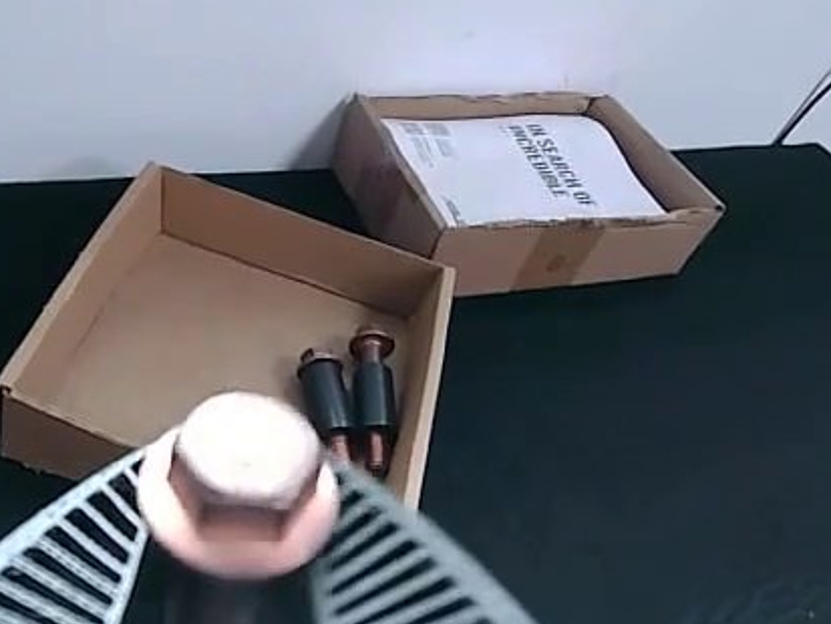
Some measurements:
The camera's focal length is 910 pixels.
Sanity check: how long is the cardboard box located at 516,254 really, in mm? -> 213 mm
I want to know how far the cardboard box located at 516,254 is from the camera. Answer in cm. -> 48.0 cm
